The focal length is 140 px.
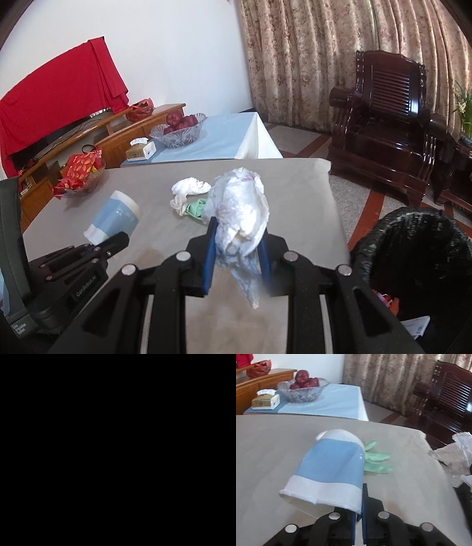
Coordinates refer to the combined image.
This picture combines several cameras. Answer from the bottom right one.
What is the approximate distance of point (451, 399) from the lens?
1.344m

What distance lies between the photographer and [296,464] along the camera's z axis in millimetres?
318

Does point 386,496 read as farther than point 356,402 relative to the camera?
No

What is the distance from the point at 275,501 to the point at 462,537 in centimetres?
40.5

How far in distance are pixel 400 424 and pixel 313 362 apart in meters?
1.583

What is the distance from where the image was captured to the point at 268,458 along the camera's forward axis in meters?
0.321

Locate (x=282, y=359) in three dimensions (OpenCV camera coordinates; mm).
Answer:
(-925, -1166, 1353)

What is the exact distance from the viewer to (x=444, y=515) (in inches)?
9.56

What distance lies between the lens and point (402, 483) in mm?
311

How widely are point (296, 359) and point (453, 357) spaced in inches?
84.22

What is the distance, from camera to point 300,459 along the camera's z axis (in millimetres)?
331

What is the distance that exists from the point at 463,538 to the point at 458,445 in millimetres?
237

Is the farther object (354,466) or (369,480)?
(369,480)

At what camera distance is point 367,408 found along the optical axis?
2.014 metres

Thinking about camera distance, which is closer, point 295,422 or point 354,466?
point 354,466

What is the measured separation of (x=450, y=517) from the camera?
236 millimetres

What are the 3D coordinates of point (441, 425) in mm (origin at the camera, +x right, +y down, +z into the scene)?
(781, -222, 1071)

